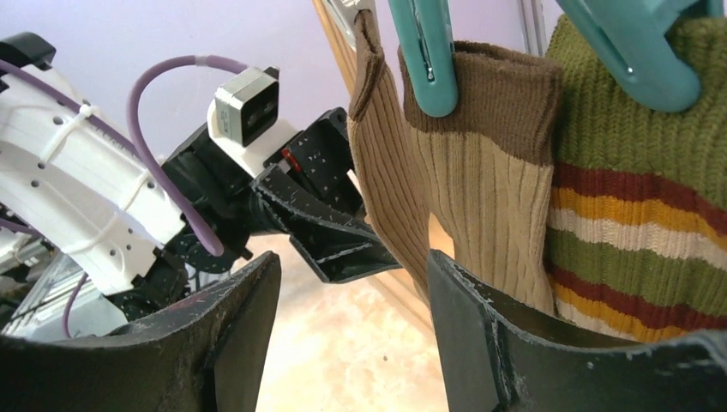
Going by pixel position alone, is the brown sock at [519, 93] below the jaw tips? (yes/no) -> No.
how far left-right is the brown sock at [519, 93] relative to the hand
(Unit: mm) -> 50 mm to the right.
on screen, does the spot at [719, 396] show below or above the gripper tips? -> Below.
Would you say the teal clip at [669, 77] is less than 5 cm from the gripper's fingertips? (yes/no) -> No.
